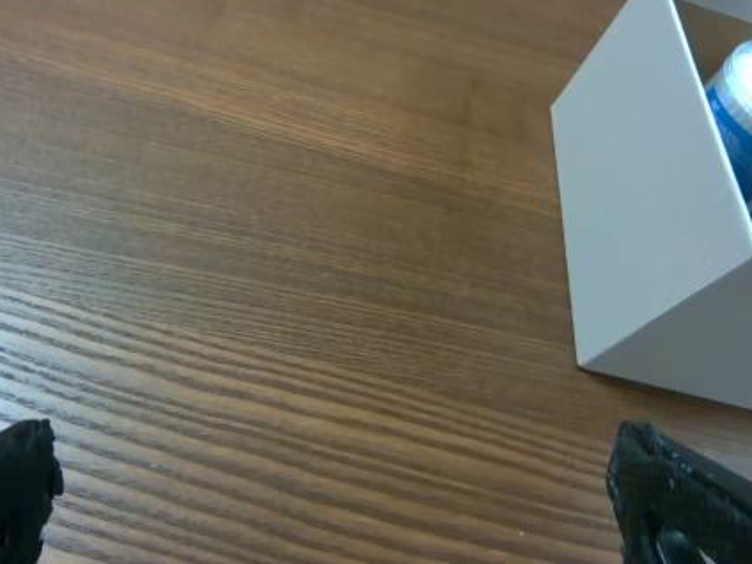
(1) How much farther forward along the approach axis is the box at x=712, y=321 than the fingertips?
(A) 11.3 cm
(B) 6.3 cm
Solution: (A)
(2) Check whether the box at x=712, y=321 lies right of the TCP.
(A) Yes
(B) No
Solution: (A)
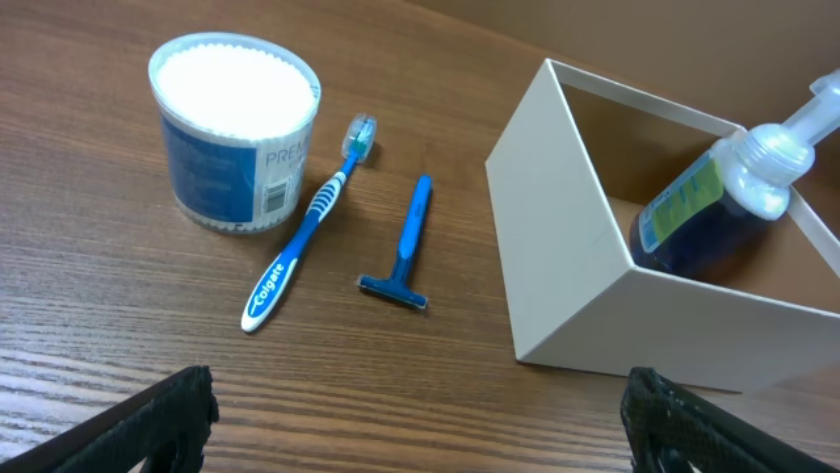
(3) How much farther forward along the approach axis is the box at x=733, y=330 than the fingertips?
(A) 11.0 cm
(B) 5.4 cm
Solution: (A)
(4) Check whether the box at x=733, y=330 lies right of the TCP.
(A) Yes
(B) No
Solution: (A)
